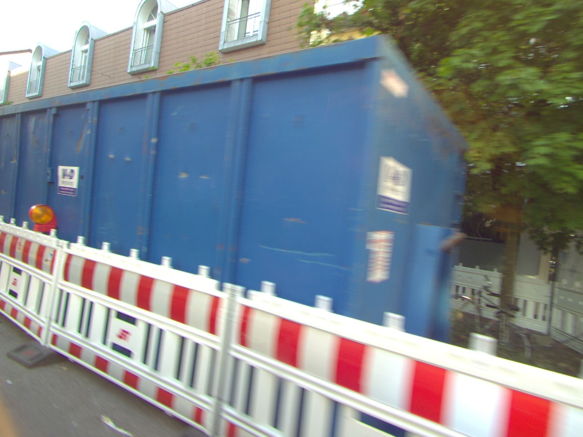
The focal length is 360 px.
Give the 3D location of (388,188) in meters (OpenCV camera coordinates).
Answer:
(0.58, -0.17, 2.13)

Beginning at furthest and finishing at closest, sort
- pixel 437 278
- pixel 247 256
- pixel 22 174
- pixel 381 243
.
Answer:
pixel 22 174 > pixel 437 278 > pixel 247 256 > pixel 381 243

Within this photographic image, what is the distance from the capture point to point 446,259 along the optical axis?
3.01 meters

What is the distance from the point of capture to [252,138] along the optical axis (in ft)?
7.83

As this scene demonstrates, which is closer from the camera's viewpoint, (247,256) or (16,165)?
(247,256)

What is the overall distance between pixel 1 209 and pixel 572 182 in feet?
22.9

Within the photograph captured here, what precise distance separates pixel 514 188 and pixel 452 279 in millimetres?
2212

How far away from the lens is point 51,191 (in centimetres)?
419

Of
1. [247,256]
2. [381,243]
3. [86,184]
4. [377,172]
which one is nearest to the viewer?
[377,172]

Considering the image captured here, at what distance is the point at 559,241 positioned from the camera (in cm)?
573

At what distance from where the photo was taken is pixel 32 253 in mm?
3899

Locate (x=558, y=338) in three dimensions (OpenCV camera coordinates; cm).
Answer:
(466, 202, 599)

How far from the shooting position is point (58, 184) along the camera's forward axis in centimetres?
408

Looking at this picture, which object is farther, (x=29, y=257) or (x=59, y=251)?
(x=29, y=257)

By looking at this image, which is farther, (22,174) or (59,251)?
(22,174)

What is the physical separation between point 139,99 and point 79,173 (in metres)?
1.09

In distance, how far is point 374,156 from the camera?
1.94 meters

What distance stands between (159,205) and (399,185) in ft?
6.24

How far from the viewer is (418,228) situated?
8.63 feet

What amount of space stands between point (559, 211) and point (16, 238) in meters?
6.51

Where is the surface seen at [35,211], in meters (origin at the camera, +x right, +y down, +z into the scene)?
(-2.75, -0.07, 4.02)

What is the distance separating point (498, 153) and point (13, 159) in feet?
19.5

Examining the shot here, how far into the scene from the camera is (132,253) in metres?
3.21
